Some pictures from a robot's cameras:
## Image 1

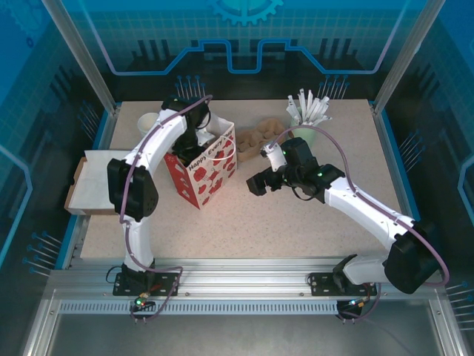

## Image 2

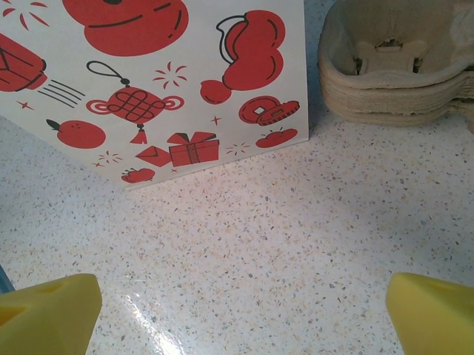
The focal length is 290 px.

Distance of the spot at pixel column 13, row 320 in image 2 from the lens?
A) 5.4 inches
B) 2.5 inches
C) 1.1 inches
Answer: B)
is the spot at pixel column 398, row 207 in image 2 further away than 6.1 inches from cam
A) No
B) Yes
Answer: B)
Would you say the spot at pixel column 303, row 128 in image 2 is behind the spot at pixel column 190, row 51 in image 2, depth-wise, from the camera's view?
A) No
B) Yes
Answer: B)
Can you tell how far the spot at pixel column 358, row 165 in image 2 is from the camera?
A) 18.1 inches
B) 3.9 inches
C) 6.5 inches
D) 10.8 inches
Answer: D)
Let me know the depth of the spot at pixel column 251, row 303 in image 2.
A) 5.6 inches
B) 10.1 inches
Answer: B)
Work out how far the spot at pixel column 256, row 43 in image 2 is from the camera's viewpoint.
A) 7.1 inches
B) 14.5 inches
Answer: A)
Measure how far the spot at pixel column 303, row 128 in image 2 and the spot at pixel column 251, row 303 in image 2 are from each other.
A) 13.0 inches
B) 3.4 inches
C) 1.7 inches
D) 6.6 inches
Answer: D)
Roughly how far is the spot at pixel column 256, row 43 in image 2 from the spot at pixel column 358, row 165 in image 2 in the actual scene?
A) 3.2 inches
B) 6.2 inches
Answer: B)
